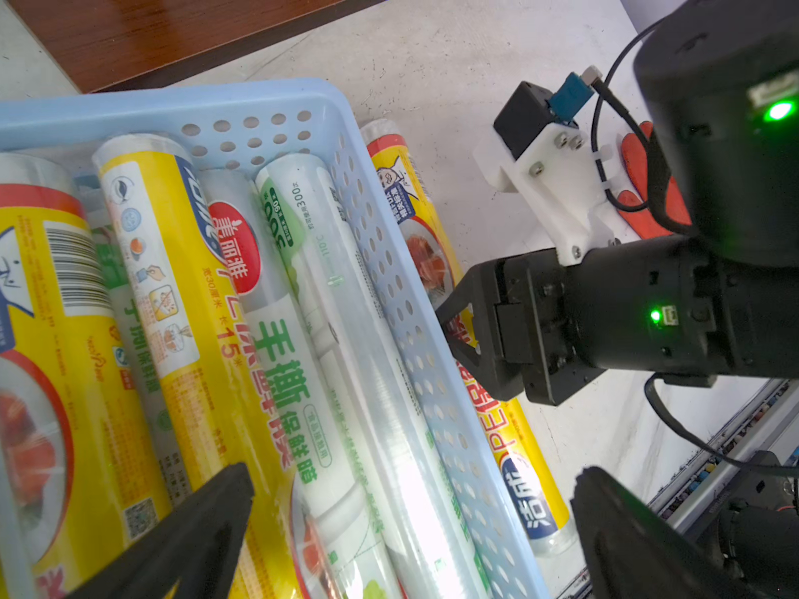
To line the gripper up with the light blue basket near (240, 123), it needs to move ninety-seven millimetres left.
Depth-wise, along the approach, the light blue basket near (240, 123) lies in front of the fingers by one hundred forty-one millimetres.
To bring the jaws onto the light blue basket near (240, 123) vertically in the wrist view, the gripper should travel eighty-three millimetres up.
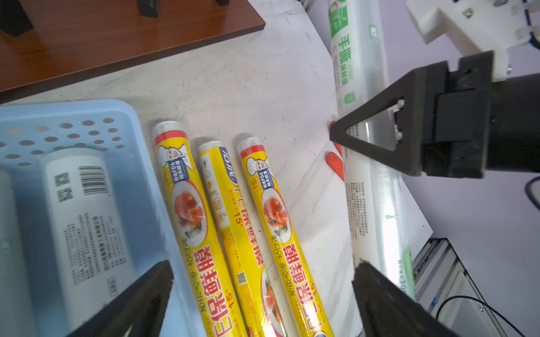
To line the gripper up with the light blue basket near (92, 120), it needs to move one hundred fifty-six millimetres left.
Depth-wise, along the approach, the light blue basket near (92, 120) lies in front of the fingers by one hundred seven millimetres.
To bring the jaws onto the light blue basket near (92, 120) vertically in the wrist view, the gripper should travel forty-six millimetres up.
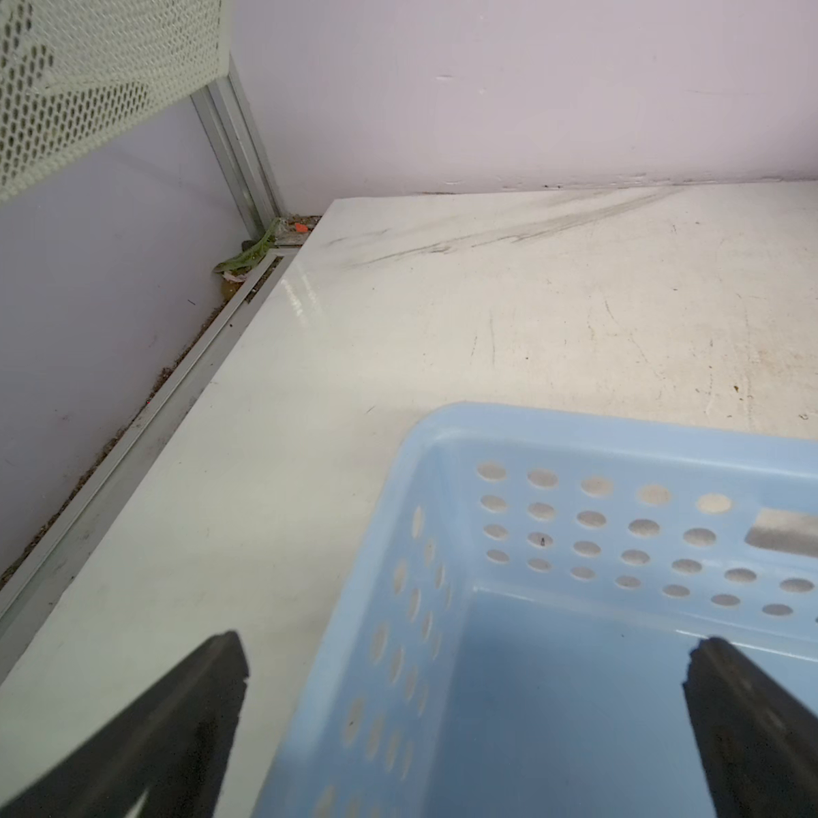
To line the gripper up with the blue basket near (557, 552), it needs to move thirty millimetres right.
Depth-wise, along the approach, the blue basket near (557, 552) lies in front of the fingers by sixty millimetres.
